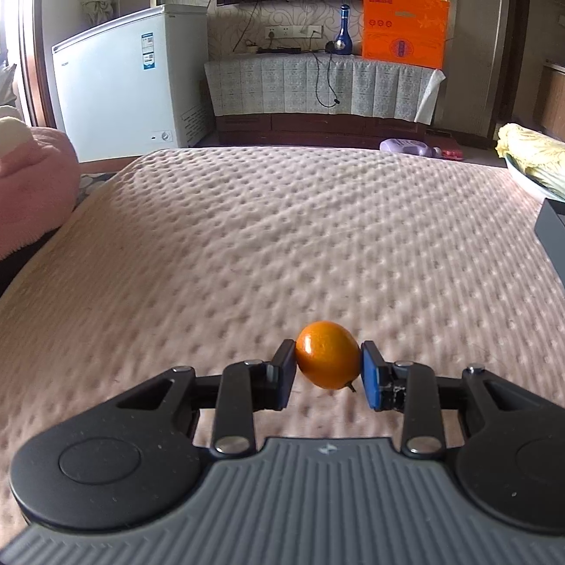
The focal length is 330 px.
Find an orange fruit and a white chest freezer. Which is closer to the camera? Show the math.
Orange fruit: at (328, 356), depth ≈ 13.4 cm
White chest freezer: at (130, 75), depth ≈ 119.3 cm
Comparison: 13.4 < 119.3
Closer to the camera: orange fruit
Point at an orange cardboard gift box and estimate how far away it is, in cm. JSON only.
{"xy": [400, 30], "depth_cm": 121.8}
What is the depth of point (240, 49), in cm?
165.5
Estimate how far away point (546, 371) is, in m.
0.183
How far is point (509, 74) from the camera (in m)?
2.498
